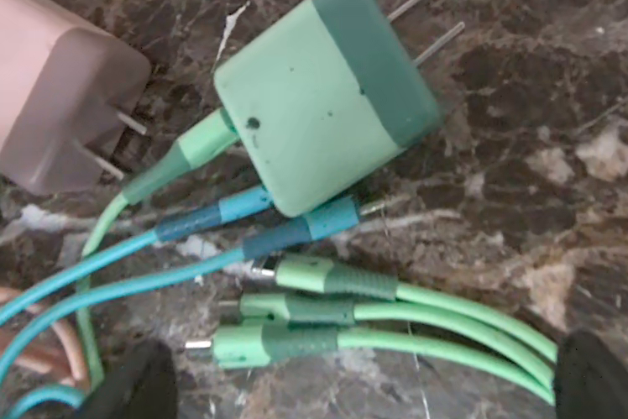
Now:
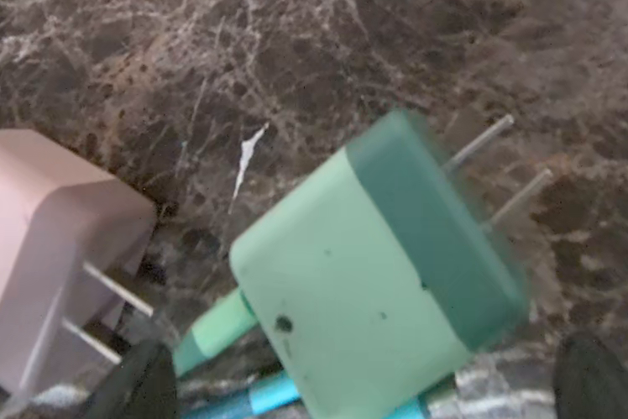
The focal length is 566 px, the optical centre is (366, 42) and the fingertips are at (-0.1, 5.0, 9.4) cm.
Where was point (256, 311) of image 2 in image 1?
[232, 118]
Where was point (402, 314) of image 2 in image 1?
[344, 113]
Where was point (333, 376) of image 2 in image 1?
[288, 161]
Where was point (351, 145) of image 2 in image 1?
out of view
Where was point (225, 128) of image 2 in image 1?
[213, 4]
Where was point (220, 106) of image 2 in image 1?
out of view
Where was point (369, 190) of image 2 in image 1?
[327, 23]
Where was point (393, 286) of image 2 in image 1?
[339, 92]
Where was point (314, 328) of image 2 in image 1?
[276, 125]
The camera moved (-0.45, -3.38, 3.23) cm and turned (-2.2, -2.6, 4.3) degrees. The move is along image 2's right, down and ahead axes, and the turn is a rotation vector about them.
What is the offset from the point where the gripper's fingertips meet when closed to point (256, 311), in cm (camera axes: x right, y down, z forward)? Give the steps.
In image 1: (232, 118)
Lens distortion: small
Without the rotation = (232, 118) rotated by (2.2, 2.6, -4.3) degrees = (265, 104)
Disparity in y = 104 - 311 = -207 px
Pixels from centre = 104 - 42 = 62 px
Depth = (focal length * move down - pixels from centre * move ahead) / disparity = (566 * (-3.38) - 62 * 3.23) / (-207) = (-1913.08 - 200.26) / (-207) = -2113.34 / (-207) = 10.2 cm
Right of the camera: about -2.0 cm
Down from the camera: about 4.5 cm
Offset = (right, down, depth) - fingertips = (-2.0, 4.5, 10.2) - (-0.1, 5.0, 9.4) = (-1.9, -0.5, 0.8) cm
Would the fingertips close on that exact spot? maybe
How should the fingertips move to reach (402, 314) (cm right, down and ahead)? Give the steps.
In image 1: (344, 113)
Lens distortion: small
Without the rotation = (344, 113) rotated by (2.2, 2.6, -4.3) degrees = (374, 91)
Disparity in y = 91 - 314 = -223 px
Pixels from centre = 91 - 42 = 49 px
Depth = (focal length * move down - pixels from centre * move ahead) / disparity = (566 * (-3.38) - 49 * 3.23) / (-223) = (-1913.08 - 158.27) / (-223) = -2071.35 / (-223) = 9.3 cm
Right of the camera: about 0.6 cm
Down from the camera: about 4.2 cm
Offset = (right, down, depth) - fingertips = (0.6, 4.2, 9.3) - (-0.1, 5.0, 9.4) = (0.7, -0.8, -0.1) cm
Would the fingertips close on that exact spot? yes
